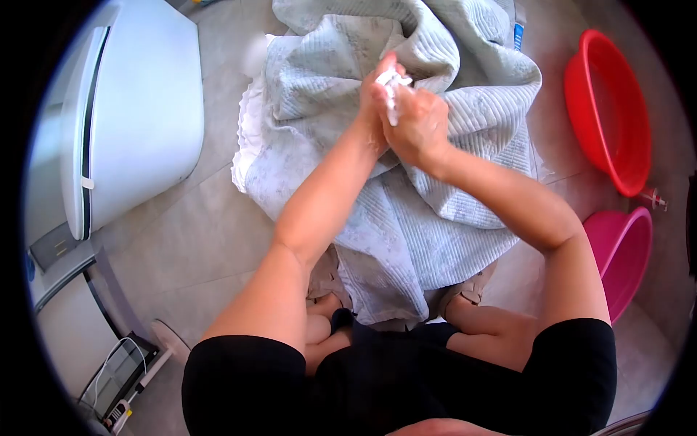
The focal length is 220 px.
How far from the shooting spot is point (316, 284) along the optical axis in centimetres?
49.9

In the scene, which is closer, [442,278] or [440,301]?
[442,278]

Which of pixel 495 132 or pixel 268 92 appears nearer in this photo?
pixel 495 132

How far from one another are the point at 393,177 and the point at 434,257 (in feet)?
0.687

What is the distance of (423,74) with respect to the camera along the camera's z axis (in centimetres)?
26.1

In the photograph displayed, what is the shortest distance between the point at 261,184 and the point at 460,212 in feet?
1.383

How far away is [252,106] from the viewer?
432 mm

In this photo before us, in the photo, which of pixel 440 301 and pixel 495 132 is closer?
pixel 495 132

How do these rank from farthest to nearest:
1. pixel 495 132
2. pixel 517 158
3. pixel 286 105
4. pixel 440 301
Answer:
pixel 440 301 → pixel 517 158 → pixel 286 105 → pixel 495 132

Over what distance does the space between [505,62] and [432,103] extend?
16.9 cm

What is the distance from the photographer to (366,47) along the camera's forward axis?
0.304 meters

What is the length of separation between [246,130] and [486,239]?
628mm

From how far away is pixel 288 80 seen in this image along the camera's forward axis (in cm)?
30.7

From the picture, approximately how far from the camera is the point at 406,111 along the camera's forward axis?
19.2 centimetres

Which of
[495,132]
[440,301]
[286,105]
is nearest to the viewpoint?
[495,132]

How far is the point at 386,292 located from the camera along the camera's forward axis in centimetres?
51.6

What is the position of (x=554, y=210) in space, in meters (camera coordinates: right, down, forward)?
(0.214, -0.017, 0.181)

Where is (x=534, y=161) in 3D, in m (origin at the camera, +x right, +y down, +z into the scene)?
(0.426, -0.162, 0.417)

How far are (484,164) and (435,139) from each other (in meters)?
0.062

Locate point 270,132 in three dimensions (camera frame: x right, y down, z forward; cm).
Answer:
(-21.8, -21.8, 45.2)

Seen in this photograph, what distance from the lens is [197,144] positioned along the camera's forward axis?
0.449m

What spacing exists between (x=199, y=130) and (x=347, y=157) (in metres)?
0.505

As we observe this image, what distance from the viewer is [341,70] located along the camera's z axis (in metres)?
0.326
